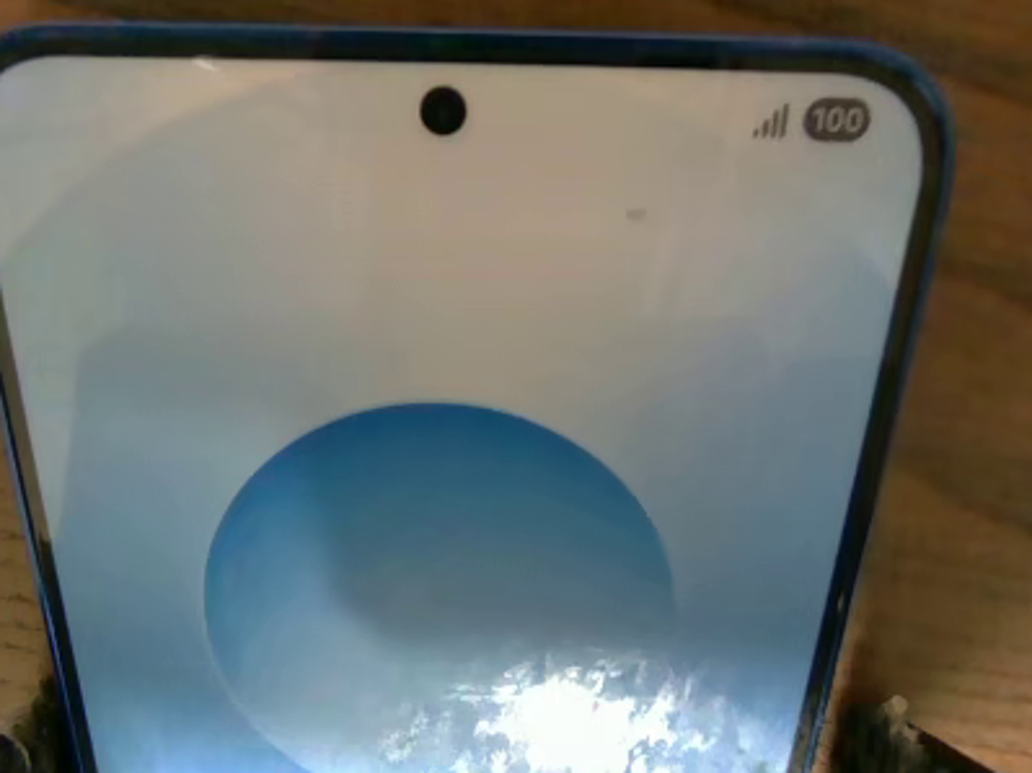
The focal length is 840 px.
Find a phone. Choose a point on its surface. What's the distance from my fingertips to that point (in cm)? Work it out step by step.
Where the fingertips would meet: at (458, 764), depth ≈ 9.5 cm
Phone: at (451, 296), depth ≈ 7.2 cm
Ahead = object depth − fingertip depth = 7.2 − 9.5 = -2.3 cm
Right of the fingertips ≈ 0.0 cm
Down from the fingertips ≈ -4.8 cm
Distance = √(ahead² + right² + down²) = √((-2.3)² + 0.0² + (-4.8)²) = 5.3 cm
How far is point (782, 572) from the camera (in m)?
0.084
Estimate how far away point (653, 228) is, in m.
0.070
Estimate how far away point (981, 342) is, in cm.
7.7
